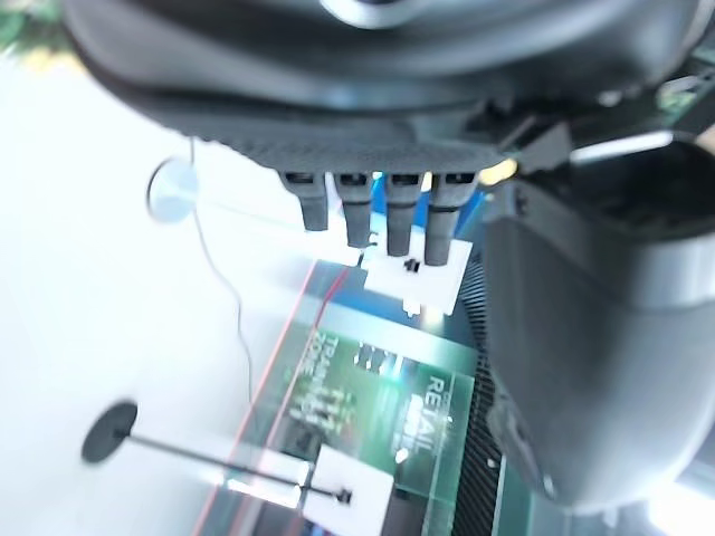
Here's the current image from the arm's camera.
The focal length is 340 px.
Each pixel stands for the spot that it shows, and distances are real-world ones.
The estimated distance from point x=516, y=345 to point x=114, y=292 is 52 inches.
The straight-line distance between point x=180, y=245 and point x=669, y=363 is 59 inches.
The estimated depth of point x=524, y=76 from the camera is 2 inches.
